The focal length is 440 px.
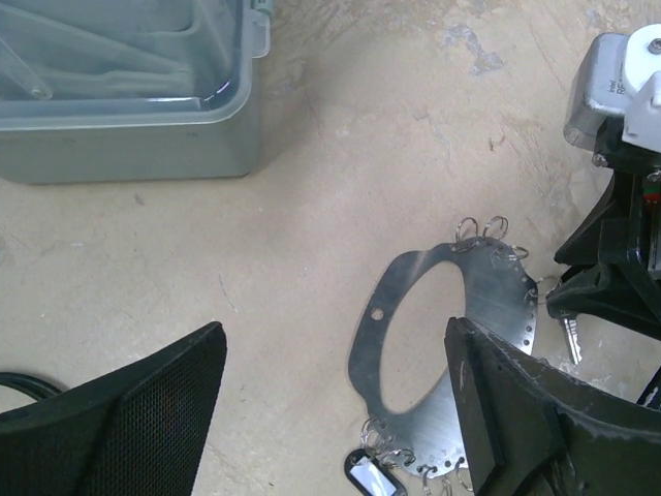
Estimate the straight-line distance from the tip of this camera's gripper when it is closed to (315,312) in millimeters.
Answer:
172

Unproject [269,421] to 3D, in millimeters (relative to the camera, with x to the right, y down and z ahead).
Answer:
(-41, 116, 301)

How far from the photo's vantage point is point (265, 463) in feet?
0.965

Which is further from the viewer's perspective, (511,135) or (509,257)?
(511,135)

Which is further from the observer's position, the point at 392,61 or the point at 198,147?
the point at 392,61

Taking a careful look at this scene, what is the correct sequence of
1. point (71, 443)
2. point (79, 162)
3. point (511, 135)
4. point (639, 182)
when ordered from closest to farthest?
point (71, 443) → point (639, 182) → point (79, 162) → point (511, 135)

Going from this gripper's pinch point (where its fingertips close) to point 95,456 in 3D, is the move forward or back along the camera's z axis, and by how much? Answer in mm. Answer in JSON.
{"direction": "back", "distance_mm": 78}

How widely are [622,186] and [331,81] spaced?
236mm

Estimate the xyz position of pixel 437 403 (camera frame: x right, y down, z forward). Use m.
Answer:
(0.073, 0.106, 0.297)

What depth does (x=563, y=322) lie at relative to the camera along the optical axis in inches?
12.15

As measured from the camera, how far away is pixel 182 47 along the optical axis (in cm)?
21.2

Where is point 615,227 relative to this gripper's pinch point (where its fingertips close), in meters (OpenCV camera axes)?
(0.129, -0.035, 0.048)

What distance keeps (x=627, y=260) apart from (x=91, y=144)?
295 mm

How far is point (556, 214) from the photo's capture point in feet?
1.083

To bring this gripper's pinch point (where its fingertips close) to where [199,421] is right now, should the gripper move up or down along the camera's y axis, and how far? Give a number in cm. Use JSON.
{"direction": "down", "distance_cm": 1.7}

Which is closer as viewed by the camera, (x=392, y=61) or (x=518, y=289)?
(x=518, y=289)

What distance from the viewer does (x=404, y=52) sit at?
37.3 cm

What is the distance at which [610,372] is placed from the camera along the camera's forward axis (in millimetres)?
299

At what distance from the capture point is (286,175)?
0.347m

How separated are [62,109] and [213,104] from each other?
0.076 meters

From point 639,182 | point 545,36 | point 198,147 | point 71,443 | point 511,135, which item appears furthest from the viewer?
point 545,36

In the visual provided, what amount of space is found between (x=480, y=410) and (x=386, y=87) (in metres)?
0.313

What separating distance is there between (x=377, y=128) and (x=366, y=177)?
4.3 cm

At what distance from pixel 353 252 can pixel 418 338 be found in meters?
0.078

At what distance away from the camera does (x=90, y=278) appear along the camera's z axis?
332mm

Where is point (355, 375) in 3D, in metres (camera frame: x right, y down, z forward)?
(0.018, 0.088, 0.305)

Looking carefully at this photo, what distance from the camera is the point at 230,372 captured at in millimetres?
310
